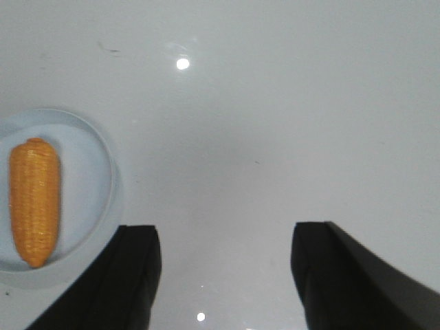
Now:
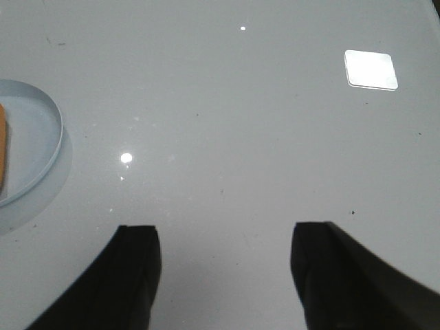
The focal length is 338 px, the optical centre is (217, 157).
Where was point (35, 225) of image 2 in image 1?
hidden
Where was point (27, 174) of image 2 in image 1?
[82, 221]
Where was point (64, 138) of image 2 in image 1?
[117, 180]
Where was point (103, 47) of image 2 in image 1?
[156, 56]
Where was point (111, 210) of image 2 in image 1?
hidden
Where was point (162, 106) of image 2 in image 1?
[219, 145]
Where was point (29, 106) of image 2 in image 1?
[81, 136]
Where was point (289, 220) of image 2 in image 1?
hidden
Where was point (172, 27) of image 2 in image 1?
[237, 24]
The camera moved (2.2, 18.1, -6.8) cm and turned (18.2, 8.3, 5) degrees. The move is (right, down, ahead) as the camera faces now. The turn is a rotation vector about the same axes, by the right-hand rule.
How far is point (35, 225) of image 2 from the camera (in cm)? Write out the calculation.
In image 1: hidden, so can't triangulate
Estimated depth ≈ 35.3 cm
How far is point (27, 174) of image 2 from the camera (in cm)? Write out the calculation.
In image 1: (82, 221)
Lens distortion: small
Corrected for the turn = (82, 221) rotated by (-18.2, -8.3, -5) degrees = (10, 372)
Shift in y = 372 - 174 = 198 px
Pixels from centre = 372 - 157 = 215 px
Depth = (focal length * move down - pixels from centre * move ahead) / shift = (338 * 18.1 - 215 * (-6.8)) / 198 = (6117.8 - (-1462)) / 198 = 7579.8 / 198 = 38.3 cm
